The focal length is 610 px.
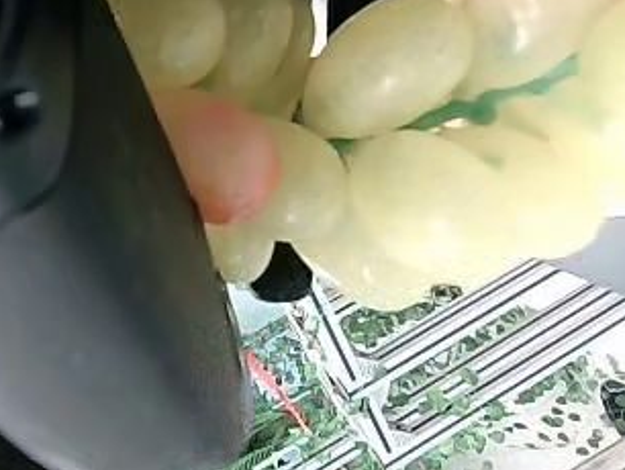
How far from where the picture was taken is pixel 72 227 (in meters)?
0.06

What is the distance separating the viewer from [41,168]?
2.04 inches

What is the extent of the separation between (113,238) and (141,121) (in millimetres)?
14

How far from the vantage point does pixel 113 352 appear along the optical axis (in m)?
0.07

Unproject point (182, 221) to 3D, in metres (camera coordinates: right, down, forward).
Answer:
(-0.016, -0.002, 0.073)

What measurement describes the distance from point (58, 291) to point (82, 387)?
1.6cm

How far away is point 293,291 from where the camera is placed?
12.4 centimetres

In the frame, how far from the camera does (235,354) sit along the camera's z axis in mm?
95

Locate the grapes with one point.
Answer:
[395, 56]

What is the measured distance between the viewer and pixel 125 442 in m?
0.08

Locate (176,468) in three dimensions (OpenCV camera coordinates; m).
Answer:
(-0.020, 0.033, 0.089)

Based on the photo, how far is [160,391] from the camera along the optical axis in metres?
0.08

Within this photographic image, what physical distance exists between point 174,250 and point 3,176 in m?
0.03

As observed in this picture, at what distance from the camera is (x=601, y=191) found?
11.6cm
